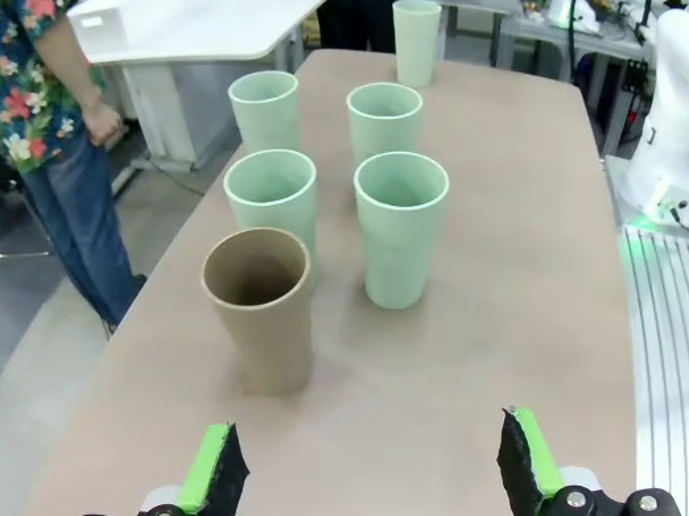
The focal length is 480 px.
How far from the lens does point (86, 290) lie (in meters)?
1.384

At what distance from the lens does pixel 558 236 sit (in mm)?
617

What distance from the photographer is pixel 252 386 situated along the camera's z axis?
1.567 ft

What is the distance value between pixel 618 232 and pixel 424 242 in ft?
1.922

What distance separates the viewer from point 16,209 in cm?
216.9

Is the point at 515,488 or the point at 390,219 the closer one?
the point at 515,488

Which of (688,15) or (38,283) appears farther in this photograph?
(38,283)

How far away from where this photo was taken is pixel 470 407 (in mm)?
453

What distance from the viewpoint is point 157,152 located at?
2.367 metres

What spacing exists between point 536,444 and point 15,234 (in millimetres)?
2585

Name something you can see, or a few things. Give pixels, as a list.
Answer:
- tan cup (258, 306)

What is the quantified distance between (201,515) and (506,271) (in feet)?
1.770

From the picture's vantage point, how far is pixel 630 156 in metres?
2.331

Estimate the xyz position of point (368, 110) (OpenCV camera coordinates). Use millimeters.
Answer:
(32, -189, 592)

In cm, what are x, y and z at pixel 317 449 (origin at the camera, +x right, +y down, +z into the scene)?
(-2.5, 18.1, 42.9)

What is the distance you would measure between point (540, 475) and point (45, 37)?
1.047 meters

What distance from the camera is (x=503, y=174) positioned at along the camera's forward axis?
711 millimetres

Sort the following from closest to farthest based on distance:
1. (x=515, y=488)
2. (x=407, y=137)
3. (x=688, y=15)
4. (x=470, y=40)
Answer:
1. (x=515, y=488)
2. (x=407, y=137)
3. (x=688, y=15)
4. (x=470, y=40)
